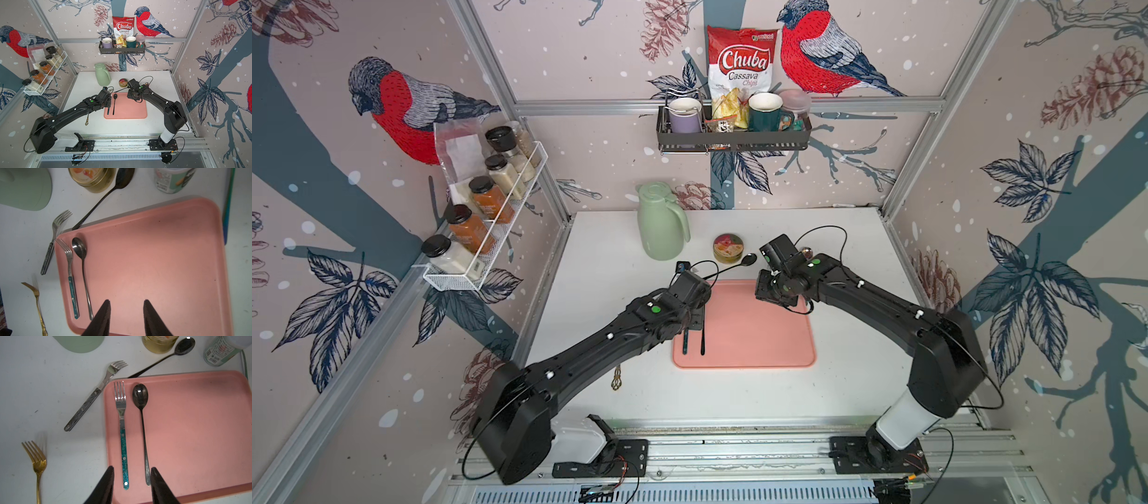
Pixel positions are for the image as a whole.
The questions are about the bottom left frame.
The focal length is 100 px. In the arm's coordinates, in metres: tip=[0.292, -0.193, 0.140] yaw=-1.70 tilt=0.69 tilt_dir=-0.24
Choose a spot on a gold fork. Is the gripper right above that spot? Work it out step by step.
Gold fork: at (39, 464)
Going straight down, the gripper lands at: (128, 452)
Error right in the picture ~ -0.187 m
Error up in the picture ~ -0.021 m
Picture right, in the arm's axes = (cos(yaw), sin(yaw)) = (cos(-1.70), sin(-1.70)) = (-0.129, -0.992)
Picture up, in the arm's axes = (-sin(yaw), cos(yaw)) = (0.992, -0.129)
Move = error right * picture right + error up * picture up = -0.187 * (-0.129, -0.992) + (-0.021) * (0.992, -0.129) = (0.003, 0.188) m
New position = tip + move = (0.292, -0.193) + (0.003, 0.188) = (0.295, -0.005) m
Length of the move = sqrt(0.003**2 + 0.188**2) = 0.188 m
Lined up (within 0.02 m)? 0.188 >= 0.02, so no
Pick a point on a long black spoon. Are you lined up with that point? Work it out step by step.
Long black spoon: at (185, 345)
Going straight down, the gripper lands at: (128, 452)
Error right in the picture ~ 0.150 m
Error up in the picture ~ 0.255 m
Picture right, in the arm's axes = (cos(yaw), sin(yaw)) = (cos(-1.70), sin(-1.70)) = (-0.129, -0.992)
Picture up, in the arm's axes = (-sin(yaw), cos(yaw)) = (0.992, -0.129)
Move = error right * picture right + error up * picture up = 0.150 * (-0.129, -0.992) + 0.255 * (0.992, -0.129) = (0.234, -0.182) m
New position = tip + move = (0.292, -0.193) + (0.234, -0.182) = (0.526, -0.375) m
Length of the move = sqrt(0.234**2 + (-0.182)**2) = 0.296 m
Lined up (within 0.02 m)? 0.296 >= 0.02, so no
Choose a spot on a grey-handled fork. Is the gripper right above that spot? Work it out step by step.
Grey-handled fork: at (92, 397)
Going straight down, the gripper lands at: (128, 452)
Error right in the picture ~ -0.085 m
Error up in the picture ~ 0.116 m
Picture right, in the arm's axes = (cos(yaw), sin(yaw)) = (cos(-1.70), sin(-1.70)) = (-0.129, -0.992)
Picture up, in the arm's axes = (-sin(yaw), cos(yaw)) = (0.992, -0.129)
Move = error right * picture right + error up * picture up = -0.085 * (-0.129, -0.992) + 0.116 * (0.992, -0.129) = (0.126, 0.069) m
New position = tip + move = (0.292, -0.193) + (0.126, 0.069) = (0.418, -0.124) m
Length of the move = sqrt(0.126**2 + 0.069**2) = 0.144 m
Lined up (within 0.02 m)? 0.144 >= 0.02, so no
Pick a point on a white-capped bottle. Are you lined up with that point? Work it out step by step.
White-capped bottle: at (225, 347)
Going straight down, the gripper lands at: (128, 452)
Error right in the picture ~ 0.222 m
Error up in the picture ~ 0.219 m
Picture right, in the arm's axes = (cos(yaw), sin(yaw)) = (cos(-1.70), sin(-1.70)) = (-0.129, -0.992)
Picture up, in the arm's axes = (-sin(yaw), cos(yaw)) = (0.992, -0.129)
Move = error right * picture right + error up * picture up = 0.222 * (-0.129, -0.992) + 0.219 * (0.992, -0.129) = (0.189, -0.248) m
New position = tip + move = (0.292, -0.193) + (0.189, -0.248) = (0.481, -0.441) m
Length of the move = sqrt(0.189**2 + (-0.248)**2) = 0.312 m
Lined up (within 0.02 m)? 0.312 >= 0.02, so no
